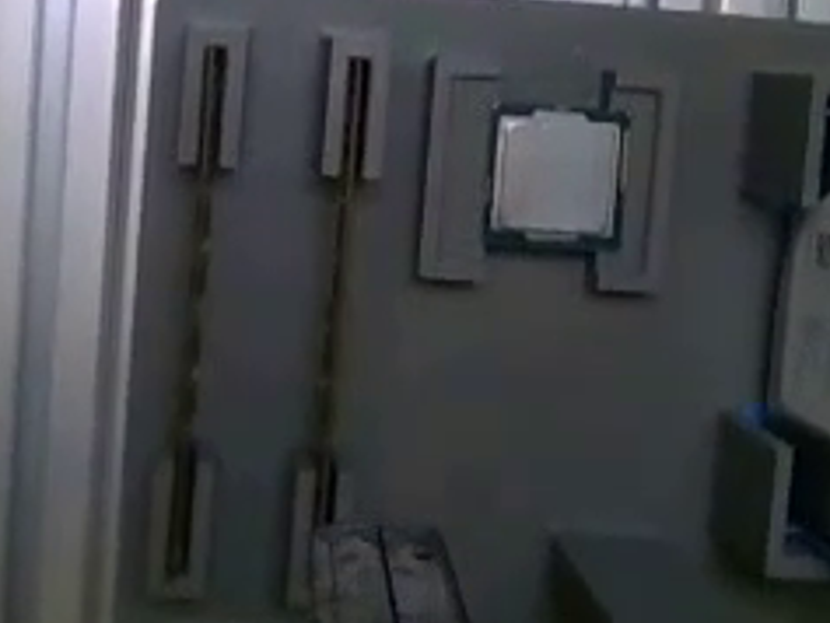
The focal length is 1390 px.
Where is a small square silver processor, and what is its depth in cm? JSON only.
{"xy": [562, 159], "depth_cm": 35.6}
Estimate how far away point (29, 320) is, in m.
0.373
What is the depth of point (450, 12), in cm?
36.5
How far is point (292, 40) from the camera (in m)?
0.361
